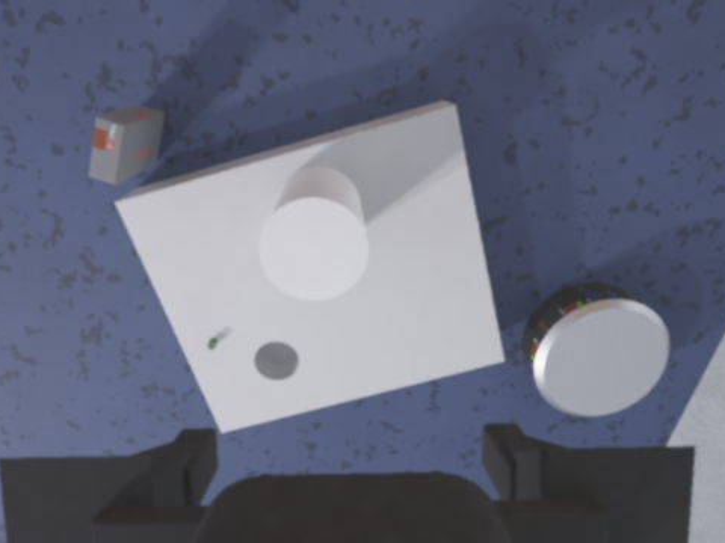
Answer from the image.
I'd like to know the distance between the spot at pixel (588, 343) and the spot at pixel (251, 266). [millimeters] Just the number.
206
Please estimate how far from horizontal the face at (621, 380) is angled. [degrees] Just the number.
0
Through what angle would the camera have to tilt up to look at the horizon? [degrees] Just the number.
68
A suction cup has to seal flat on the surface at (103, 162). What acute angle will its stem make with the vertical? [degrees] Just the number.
0
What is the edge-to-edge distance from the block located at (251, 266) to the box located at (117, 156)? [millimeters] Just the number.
11
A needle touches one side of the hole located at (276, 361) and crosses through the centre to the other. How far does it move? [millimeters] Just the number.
27
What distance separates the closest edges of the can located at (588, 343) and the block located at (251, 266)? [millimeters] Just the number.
19
